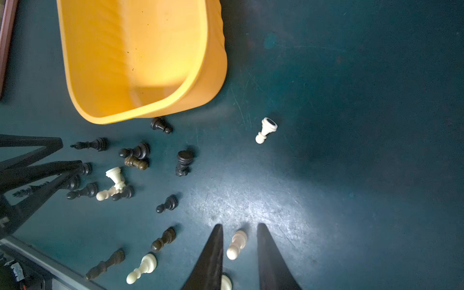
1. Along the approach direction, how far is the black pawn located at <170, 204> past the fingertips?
Still 8.6 cm.
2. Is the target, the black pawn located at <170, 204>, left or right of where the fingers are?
Looks like left.
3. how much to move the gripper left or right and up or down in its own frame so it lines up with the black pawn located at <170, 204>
Move 8.1 cm left and 6.7 cm down.
